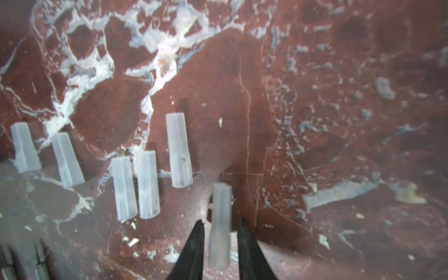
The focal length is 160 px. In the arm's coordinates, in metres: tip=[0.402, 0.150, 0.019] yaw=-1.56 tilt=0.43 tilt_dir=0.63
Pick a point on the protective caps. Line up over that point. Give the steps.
Protective caps: pixel (147, 184)
Spot straight below the gripper: (220, 227)
Gap right in the image ≈ -0.048 m
Gap up in the image ≈ 0.022 m
Image right, in the arm's axes = (cos(yaw), sin(yaw)) = (cos(-1.56), sin(-1.56)) = (0.011, -1.000)
Image up, in the arm's axes = (-sin(yaw), cos(yaw)) = (1.000, 0.011)
Move = gap right · image right + gap up · image up = -0.048 · (0.011, -1.000) + 0.022 · (1.000, 0.011) = (0.021, 0.048) m
Target = tip + move = (0.402, 0.150) + (0.021, 0.048) = (0.423, 0.198) m
Length of the move = √(0.021² + 0.048²) = 0.052 m
Lined up before the move (within 0.02 m)? 0.052 ≥ 0.02, so no
